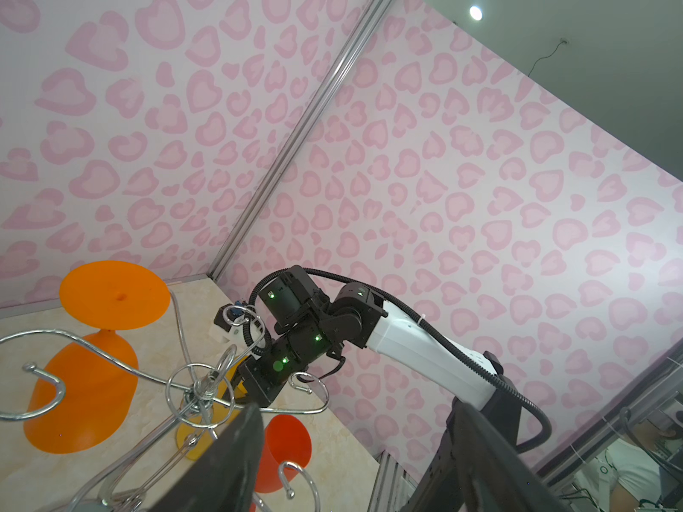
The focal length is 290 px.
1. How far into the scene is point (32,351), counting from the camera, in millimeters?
489 millimeters.
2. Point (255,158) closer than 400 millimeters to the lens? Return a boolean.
False
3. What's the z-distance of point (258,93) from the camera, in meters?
0.655 meters.
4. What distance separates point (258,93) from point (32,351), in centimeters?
60.2 centimeters.
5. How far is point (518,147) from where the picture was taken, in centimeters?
67.3 centimeters.
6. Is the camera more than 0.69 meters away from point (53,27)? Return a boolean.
False
